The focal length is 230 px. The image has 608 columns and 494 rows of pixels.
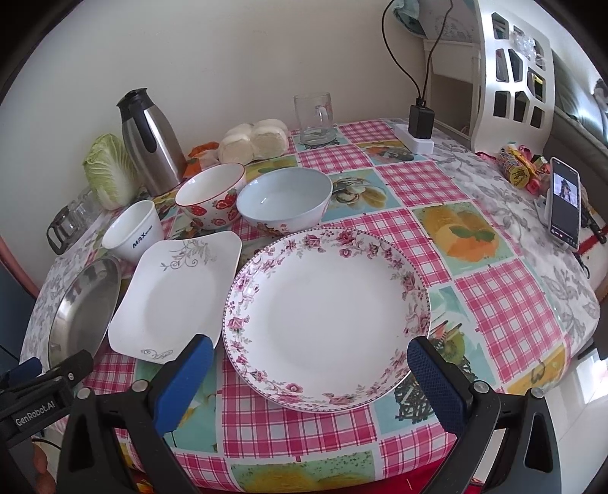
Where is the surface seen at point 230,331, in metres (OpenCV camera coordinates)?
(-0.067, 0.055, 0.189)

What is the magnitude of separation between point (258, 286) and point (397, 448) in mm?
196

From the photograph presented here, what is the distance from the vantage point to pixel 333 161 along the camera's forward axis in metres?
0.397

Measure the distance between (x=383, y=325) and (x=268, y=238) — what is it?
17.8cm

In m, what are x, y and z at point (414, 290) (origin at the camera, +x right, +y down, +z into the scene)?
(0.095, 0.020, 0.193)

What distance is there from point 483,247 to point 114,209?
2.637 feet

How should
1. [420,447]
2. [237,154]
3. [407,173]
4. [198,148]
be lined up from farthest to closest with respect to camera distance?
[198,148], [237,154], [407,173], [420,447]

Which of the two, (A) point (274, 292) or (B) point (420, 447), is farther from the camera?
(A) point (274, 292)

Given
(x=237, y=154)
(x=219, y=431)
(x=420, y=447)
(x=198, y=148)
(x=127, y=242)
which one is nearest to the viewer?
(x=420, y=447)

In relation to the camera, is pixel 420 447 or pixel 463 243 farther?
pixel 463 243

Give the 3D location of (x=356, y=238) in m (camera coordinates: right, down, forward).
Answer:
(0.051, -0.031, 0.238)

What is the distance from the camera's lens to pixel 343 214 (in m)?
0.302

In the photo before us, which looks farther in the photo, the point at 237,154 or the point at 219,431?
the point at 237,154

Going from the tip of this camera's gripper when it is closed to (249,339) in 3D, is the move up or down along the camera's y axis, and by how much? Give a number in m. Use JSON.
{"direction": "down", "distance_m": 0.027}

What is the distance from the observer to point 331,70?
0.469 metres

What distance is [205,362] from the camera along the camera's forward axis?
9.1 cm

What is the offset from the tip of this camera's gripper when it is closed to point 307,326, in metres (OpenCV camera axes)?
(-0.002, 0.016, 0.076)

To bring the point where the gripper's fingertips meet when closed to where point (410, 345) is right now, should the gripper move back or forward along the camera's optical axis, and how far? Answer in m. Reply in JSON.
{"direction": "back", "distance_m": 0.029}

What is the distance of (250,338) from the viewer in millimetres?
198

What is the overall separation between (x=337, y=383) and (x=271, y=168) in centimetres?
38.7

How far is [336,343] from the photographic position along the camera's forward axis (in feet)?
0.627

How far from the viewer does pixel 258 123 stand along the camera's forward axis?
0.431m

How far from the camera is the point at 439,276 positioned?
0.220 m

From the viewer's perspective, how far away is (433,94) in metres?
0.496

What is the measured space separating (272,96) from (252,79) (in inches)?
2.96

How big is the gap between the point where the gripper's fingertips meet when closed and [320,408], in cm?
6.0

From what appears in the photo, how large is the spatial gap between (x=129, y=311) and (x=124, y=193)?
1.385ft
